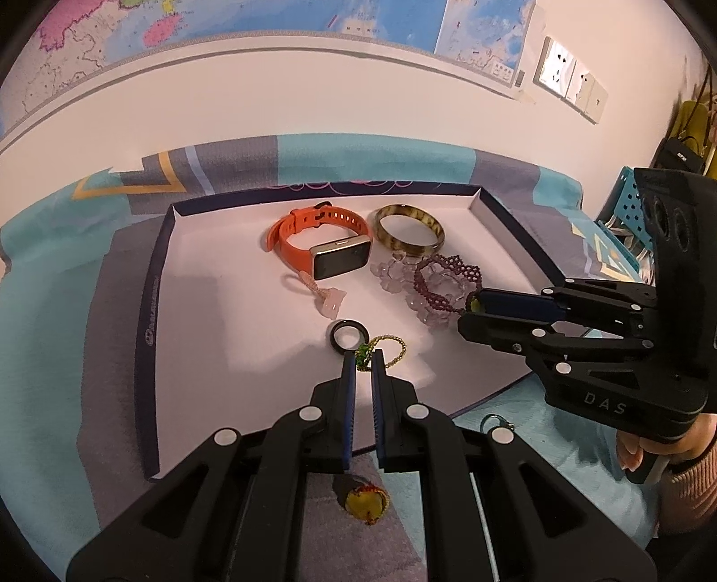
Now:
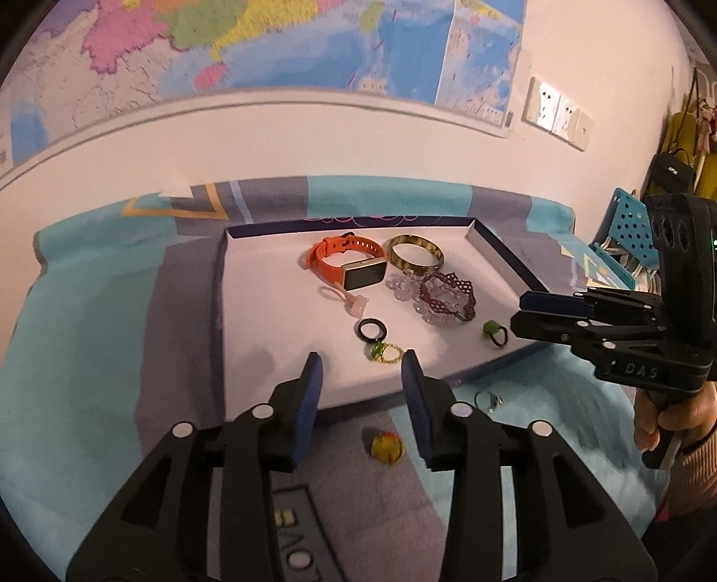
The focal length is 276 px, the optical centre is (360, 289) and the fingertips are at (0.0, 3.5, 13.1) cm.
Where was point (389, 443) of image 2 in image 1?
[368, 497]
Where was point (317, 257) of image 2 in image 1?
[280, 236]
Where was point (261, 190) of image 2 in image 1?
[221, 155]
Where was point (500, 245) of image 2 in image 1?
[511, 220]
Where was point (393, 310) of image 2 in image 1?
[379, 306]
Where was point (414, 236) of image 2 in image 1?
[407, 206]
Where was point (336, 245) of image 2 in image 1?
[308, 218]
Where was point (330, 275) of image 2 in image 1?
[296, 260]
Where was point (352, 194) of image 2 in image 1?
[332, 156]
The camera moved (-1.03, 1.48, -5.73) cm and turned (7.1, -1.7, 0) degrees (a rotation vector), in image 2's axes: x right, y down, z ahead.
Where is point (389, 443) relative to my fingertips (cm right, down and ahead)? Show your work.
In image 1: (368, 497)
Lens distortion: too large to triangulate
Depth by eye ≈ 14.1 cm
Right of the camera ≈ 1.6 cm
Down from the camera ≈ 8.9 cm
From the fingertips = (right, down, depth) - fingertips = (1.6, 8.9, 14.1) - (0.0, 3.5, 13.1) = (1.6, 5.4, 1.0) cm
Between the fingers? no
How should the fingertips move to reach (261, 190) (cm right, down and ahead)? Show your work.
In image 1: (221, 155)
Lens distortion: too large to triangulate
Depth by eye ≈ 29.4 cm
Right of the camera ≈ -11.7 cm
Down from the camera ≈ -11.5 cm
From the fingertips = (right, down, depth) - fingertips = (-11.7, -11.5, 29.4) - (0.0, 3.5, 13.1) = (-11.7, -15.0, 16.3) cm
Between the fingers? no
